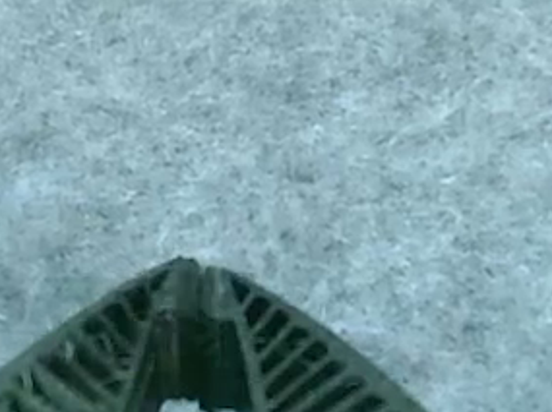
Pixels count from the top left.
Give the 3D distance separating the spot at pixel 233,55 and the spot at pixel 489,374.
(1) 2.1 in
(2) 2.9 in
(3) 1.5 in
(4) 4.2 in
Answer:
2
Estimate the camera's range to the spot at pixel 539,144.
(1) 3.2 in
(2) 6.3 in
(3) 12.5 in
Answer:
2
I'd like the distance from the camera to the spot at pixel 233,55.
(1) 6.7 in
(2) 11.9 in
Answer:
1
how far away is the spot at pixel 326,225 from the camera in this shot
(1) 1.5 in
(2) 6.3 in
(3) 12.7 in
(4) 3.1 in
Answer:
2
